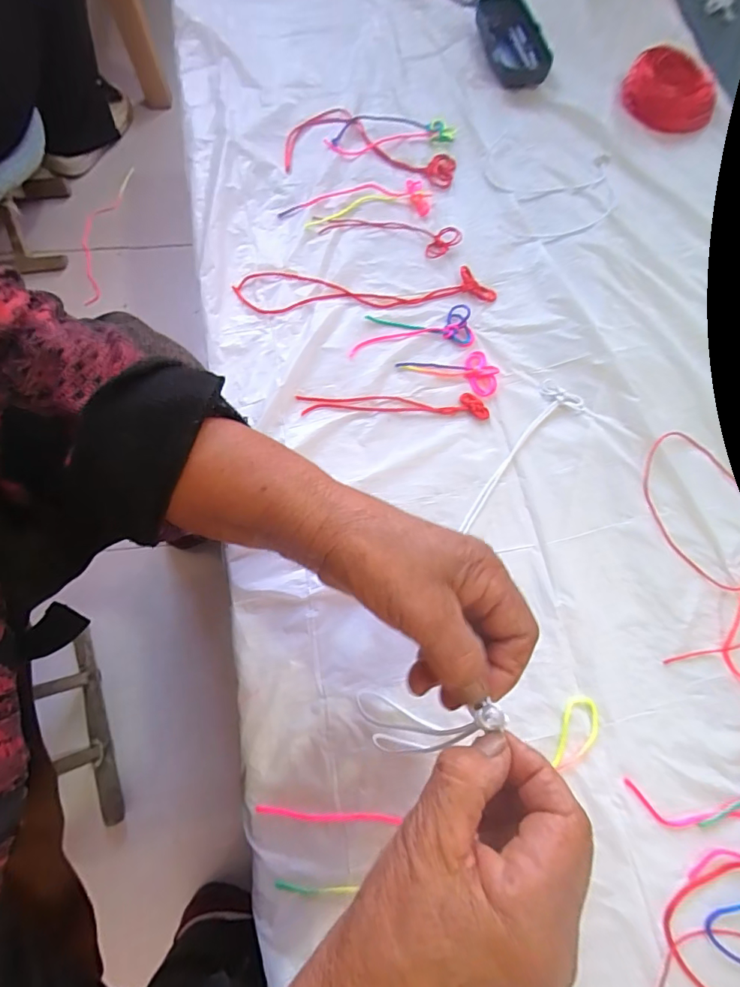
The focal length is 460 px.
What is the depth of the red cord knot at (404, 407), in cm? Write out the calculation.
Endpoints: (298, 401), (486, 407)
Physical size: about 14.9 cm
Size in the image = sqrt((486 - 298)^2 + (407 - 401)^2) = 188 px
Depth = focal length * physical size / size in the image = 460 * 14.9 / 188 = 36.5 cm
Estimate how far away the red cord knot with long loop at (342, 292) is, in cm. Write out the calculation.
Endpoints: (235, 296), (489, 288)
Physical size: about 21.9 cm
Size in the image = sqrt((489 - 235)^2 + (296 - 288)^2) = 254 px
Depth = focal length * physical size / size in the image = 460 * 21.9 / 254 = 39.7 cm
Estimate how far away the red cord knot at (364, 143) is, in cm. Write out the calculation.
Endpoints: (284, 144), (456, 162)
Physical size: about 16.8 cm
Size in the image = sqrt((456 - 284)^2 + (162 - 144)^2) = 173 px
Depth = focal length * physical size / size in the image = 460 * 16.8 / 173 = 44.7 cm
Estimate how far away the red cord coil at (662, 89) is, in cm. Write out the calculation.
Endpoints: (619, 91), (717, 91)
Physical size: about 9.9 cm
Size in the image = 717 - 619 = 98 px
Depth = focal length * physical size / size in the image = 460 * 9.9 / 98 = 46.5 cm
